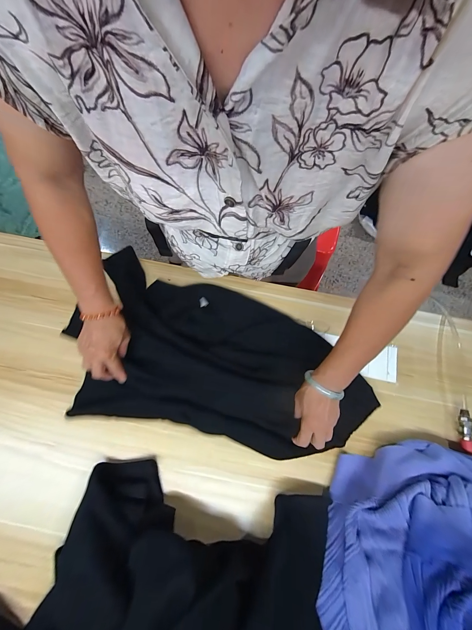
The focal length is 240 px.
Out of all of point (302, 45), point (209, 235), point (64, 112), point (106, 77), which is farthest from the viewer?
point (209, 235)

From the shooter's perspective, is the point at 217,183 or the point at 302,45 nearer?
the point at 302,45

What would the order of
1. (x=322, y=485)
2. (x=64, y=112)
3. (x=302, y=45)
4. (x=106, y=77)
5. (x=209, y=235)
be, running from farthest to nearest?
(x=322, y=485) → (x=209, y=235) → (x=64, y=112) → (x=106, y=77) → (x=302, y=45)

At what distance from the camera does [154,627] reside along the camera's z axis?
31.5cm

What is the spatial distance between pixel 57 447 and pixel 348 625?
0.552 meters

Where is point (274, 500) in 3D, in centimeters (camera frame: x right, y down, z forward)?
(7.2, 34.4, 45.4)

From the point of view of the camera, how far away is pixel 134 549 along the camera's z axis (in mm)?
377

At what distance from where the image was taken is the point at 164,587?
347 millimetres

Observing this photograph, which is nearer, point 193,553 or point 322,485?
point 193,553

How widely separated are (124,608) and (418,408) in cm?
59.8

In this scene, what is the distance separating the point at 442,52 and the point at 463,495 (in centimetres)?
58.6

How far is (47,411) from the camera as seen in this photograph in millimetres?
472

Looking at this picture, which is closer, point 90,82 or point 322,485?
point 90,82

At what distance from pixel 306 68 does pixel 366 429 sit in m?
0.564

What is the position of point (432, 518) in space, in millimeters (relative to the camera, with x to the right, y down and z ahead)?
(309, 320, 385)

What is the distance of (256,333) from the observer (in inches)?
21.32

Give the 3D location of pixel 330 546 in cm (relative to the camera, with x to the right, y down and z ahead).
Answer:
(15.8, 38.7, 40.9)

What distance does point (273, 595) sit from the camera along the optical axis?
35.1 centimetres

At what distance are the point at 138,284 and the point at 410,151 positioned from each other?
516mm

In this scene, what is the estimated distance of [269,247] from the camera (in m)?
0.389

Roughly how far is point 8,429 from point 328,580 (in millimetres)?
615

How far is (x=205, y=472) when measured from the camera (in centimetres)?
47.5

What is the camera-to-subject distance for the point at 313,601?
379 mm
